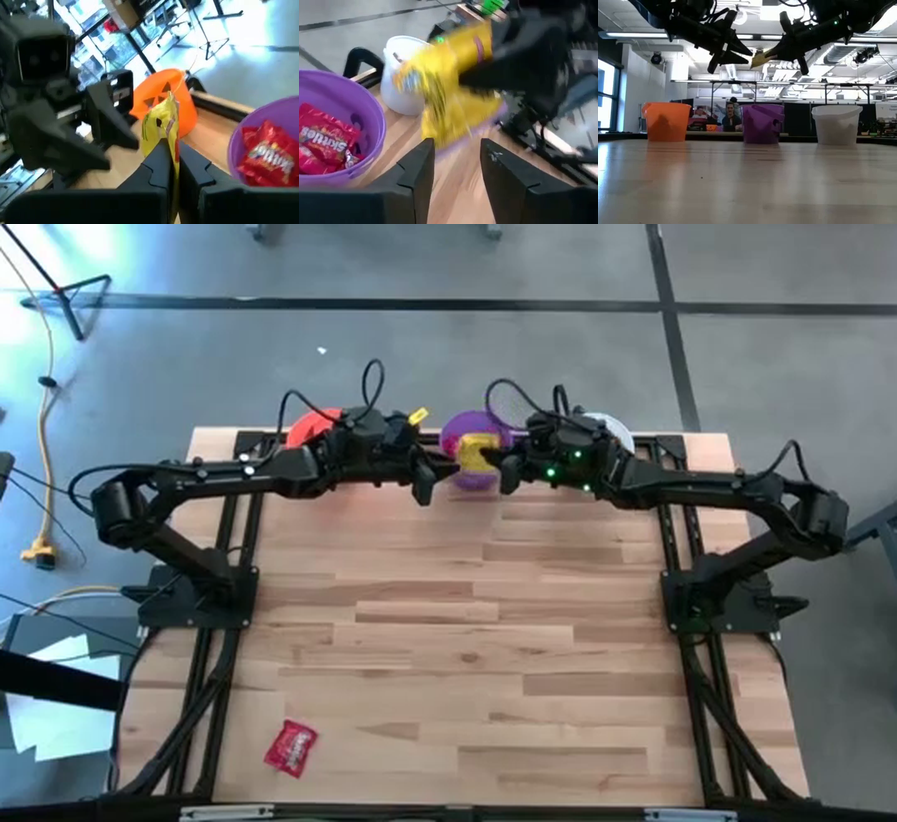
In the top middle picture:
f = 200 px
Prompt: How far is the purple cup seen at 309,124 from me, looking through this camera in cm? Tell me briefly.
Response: 25.8 centimeters.

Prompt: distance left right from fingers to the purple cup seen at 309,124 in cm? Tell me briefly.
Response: 18.1 centimeters left.

